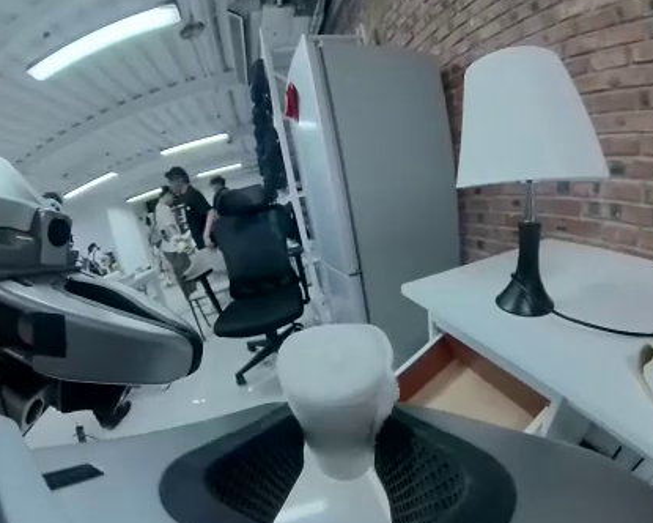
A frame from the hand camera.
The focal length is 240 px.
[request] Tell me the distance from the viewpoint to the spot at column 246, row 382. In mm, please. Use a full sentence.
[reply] The camera sees the spot at column 246, row 382 at a depth of 1386 mm.
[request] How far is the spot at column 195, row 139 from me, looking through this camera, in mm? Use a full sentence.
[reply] The distance from the camera to the spot at column 195, row 139 is 3730 mm.
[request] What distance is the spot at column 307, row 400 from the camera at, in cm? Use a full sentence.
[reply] From the lens, the spot at column 307, row 400 is about 6.9 cm away.
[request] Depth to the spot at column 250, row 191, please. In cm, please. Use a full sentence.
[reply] Relative to the camera, the spot at column 250, row 191 sits at a depth of 151.7 cm.
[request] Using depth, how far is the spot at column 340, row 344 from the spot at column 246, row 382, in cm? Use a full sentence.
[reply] Between the spot at column 340, row 344 and the spot at column 246, row 382, the distance is 158.2 cm.
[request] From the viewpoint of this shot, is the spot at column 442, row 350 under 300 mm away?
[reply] No.
